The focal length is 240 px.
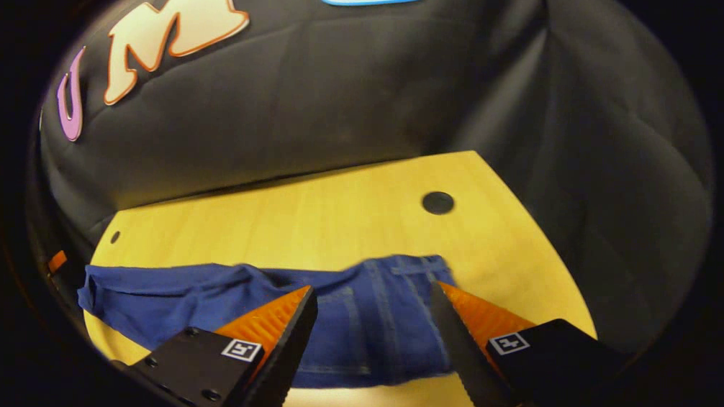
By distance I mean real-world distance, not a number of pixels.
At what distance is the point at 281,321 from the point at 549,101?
61.2 cm

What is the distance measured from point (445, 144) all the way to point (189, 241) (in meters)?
0.52

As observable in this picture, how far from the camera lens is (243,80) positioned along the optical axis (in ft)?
0.92

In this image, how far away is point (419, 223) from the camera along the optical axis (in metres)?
0.31

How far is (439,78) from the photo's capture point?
315 millimetres

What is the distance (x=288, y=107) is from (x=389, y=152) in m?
0.20

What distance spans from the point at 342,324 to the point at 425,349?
8.7 centimetres

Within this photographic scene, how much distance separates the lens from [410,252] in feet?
0.91

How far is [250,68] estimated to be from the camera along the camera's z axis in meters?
0.27

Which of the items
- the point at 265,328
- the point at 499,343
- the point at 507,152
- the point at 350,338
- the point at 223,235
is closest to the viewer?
the point at 499,343

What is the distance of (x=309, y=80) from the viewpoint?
29.8 cm

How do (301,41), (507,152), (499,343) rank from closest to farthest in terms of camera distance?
(499,343), (301,41), (507,152)

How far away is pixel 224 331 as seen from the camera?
7.8cm

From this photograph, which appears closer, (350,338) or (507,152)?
(350,338)

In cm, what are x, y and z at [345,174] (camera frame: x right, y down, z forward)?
(-2.9, -5.9, 41.2)

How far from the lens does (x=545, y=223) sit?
47.8 cm

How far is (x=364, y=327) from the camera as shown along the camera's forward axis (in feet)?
0.64

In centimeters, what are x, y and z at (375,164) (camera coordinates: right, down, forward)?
(2.5, -8.3, 42.7)

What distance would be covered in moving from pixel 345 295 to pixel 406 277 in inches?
2.70

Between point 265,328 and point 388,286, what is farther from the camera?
point 388,286

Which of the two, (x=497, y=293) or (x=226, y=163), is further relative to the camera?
(x=226, y=163)

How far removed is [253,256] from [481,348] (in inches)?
11.82

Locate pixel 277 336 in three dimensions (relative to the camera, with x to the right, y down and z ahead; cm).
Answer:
(-3.9, 6.9, 8.3)
